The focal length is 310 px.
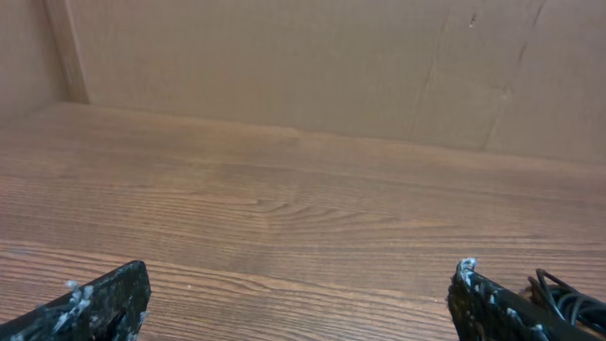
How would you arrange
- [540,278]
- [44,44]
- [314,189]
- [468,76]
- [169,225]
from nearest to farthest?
[540,278], [169,225], [314,189], [468,76], [44,44]

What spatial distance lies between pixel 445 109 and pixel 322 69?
0.246 meters

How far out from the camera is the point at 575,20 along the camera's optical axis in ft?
1.620

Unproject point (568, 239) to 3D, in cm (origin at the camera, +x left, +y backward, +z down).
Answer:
(-33.9, -39.0, 8.7)

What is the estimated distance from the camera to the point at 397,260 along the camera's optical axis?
1.099 ft

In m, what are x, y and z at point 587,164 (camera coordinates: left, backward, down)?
(-0.554, -0.595, -0.013)

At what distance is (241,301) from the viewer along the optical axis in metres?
0.276

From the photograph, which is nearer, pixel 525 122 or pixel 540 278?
pixel 540 278

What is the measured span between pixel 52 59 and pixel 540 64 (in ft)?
3.029

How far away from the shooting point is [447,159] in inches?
22.08

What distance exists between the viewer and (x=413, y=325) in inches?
10.60

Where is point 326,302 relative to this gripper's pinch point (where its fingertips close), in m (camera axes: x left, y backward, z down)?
(-0.021, -0.187, 0.087)

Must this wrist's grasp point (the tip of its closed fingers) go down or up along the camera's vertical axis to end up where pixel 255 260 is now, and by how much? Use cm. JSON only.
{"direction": "down", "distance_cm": 5.9}

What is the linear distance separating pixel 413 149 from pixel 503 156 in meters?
0.180

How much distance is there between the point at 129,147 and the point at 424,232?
467mm

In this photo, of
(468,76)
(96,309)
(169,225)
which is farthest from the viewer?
(468,76)

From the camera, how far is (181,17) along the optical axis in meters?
0.552

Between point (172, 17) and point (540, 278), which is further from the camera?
point (172, 17)

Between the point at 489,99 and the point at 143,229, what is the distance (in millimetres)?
603

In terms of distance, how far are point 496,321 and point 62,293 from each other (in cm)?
33.2

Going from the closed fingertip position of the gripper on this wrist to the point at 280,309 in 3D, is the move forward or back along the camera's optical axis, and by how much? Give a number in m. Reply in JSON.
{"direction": "forward", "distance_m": 0.177}

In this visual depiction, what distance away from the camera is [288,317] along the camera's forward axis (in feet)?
0.872

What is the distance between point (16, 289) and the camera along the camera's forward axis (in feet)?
0.880

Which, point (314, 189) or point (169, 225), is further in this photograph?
point (314, 189)

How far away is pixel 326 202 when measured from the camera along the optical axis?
41.6 cm

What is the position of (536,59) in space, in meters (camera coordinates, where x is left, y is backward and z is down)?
(-0.402, -0.527, -0.193)

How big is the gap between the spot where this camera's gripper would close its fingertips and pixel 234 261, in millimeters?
238
